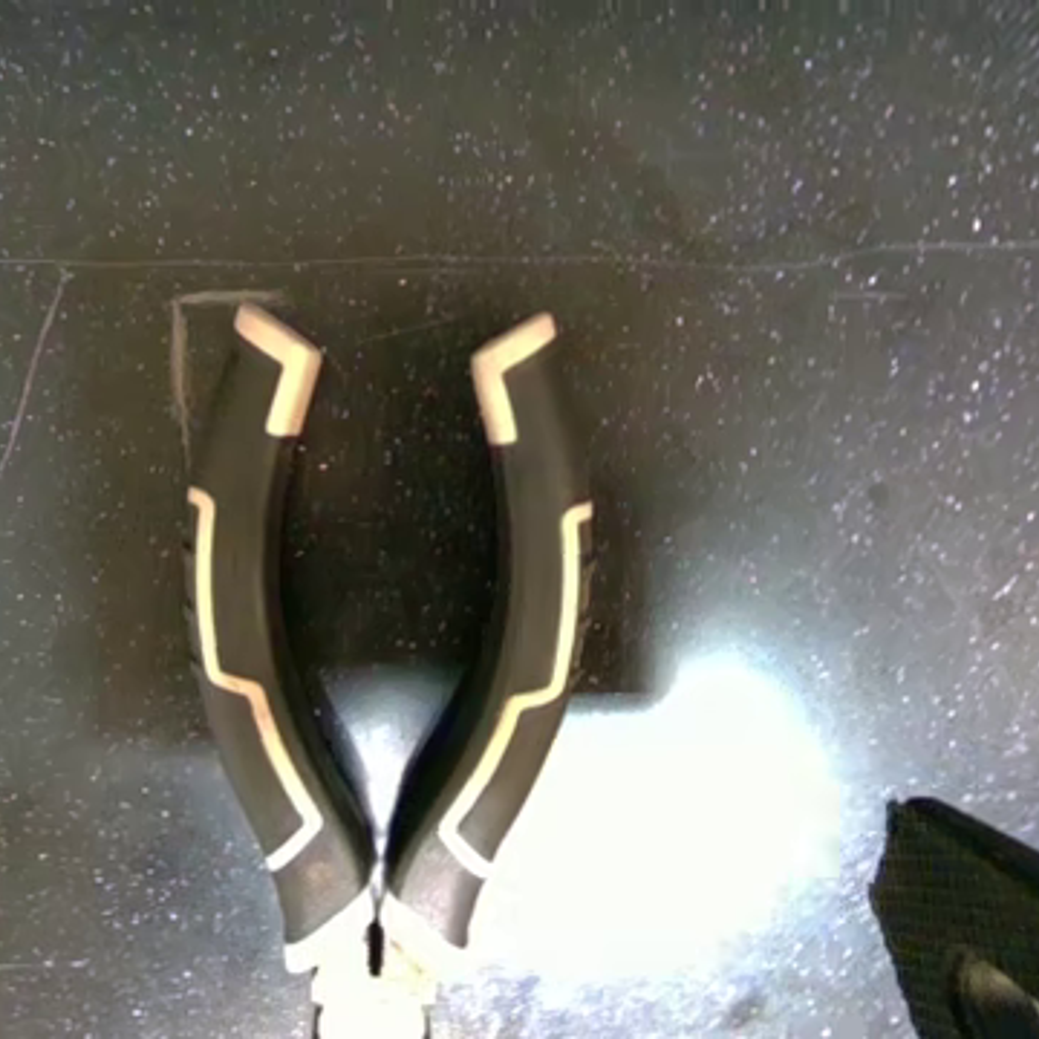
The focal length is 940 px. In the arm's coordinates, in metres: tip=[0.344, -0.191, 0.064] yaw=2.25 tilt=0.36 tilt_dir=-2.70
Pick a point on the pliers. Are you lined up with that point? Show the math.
Pliers: pixel (376, 913)
Where the gripper would land: (398, 709)
Error right in the picture ≈ -0.003 m
Error up in the picture ≈ -0.027 m
Picture right, in the arm's axes = (cos(yaw), sin(yaw)) = (cos(2.25), sin(2.25)) = (-0.628, 0.778)
Picture up, in the arm's axes = (-sin(yaw), cos(yaw)) = (-0.778, -0.628)
Move = error right * picture right + error up * picture up = -0.003 * (-0.628, 0.778) + (-0.027) * (-0.778, -0.628) = (0.023, 0.015) m
New position = tip + move = (0.344, -0.191) + (0.023, 0.015) = (0.367, -0.176) m
Length of the move = sqrt(0.023^2 + 0.015^2) = 0.027 m
Lined up (within 0.02 m)? 0.027 >= 0.02, so no
